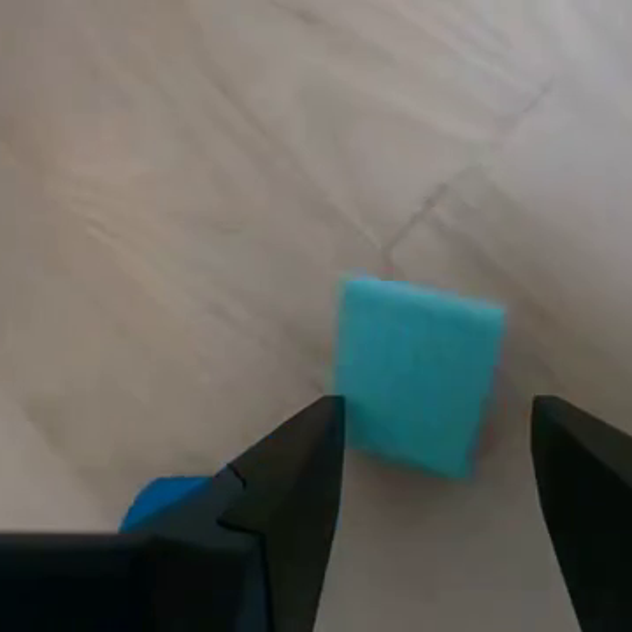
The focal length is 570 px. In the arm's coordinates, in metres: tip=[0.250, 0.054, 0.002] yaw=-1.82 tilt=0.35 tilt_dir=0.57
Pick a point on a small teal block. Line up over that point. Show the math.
Small teal block: at (418, 334)
Spot straight below the gripper: (441, 417)
Error right in the picture ≈ -0.004 m
Error up in the picture ≈ 0.016 m
Picture right, in the arm's axes = (cos(yaw), sin(yaw)) = (cos(-1.82), sin(-1.82)) = (-0.247, -0.969)
Picture up, in the arm's axes = (-sin(yaw), cos(yaw)) = (0.969, -0.247)
Move = error right × picture right + error up × picture up = -0.004 × (-0.247, -0.969) + 0.016 × (0.969, -0.247) = (0.016, 0.000) m
Goal = tip + move = (0.250, 0.054) + (0.016, 0.000) = (0.266, 0.054) m
Distance to move = √(0.016² + 0.000²) = 0.016 m
Already lined up (within 0.02 m)? 0.016 < 0.02, so yes
